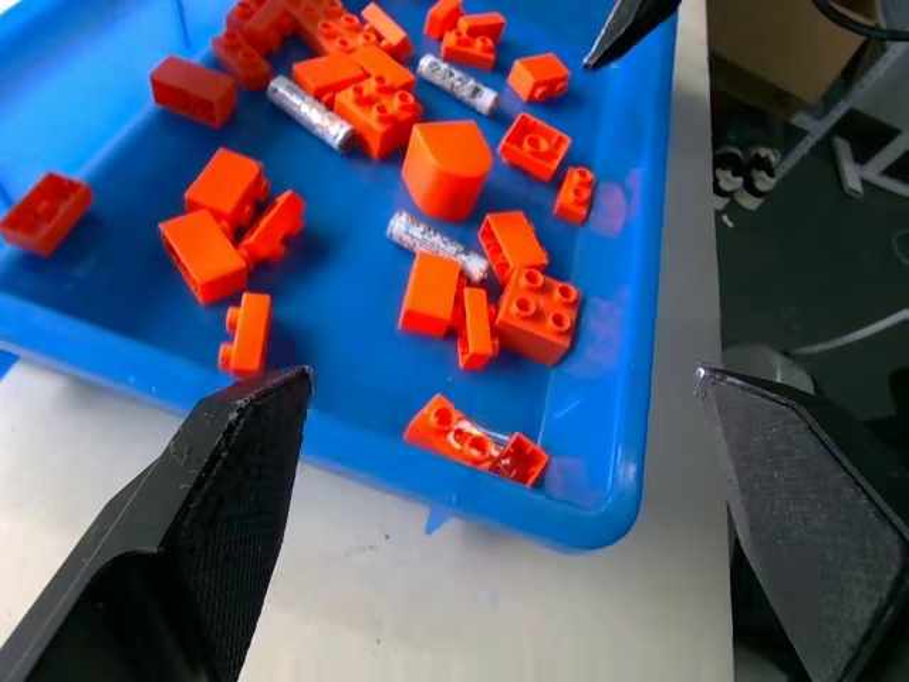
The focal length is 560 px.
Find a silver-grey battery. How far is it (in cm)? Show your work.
Location: (289, 98)
Opposite edges: (270, 84), (350, 143)
Apparent size = √((350 - 270)² + (143 - 84)²) = 99 px
Real size ≈ 4.6 cm
Depth = focal length × real size / apparent size = 560 × 4.6 / 99 = 26.0 cm
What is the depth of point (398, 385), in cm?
21.2
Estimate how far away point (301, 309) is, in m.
0.217
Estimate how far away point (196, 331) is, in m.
0.201
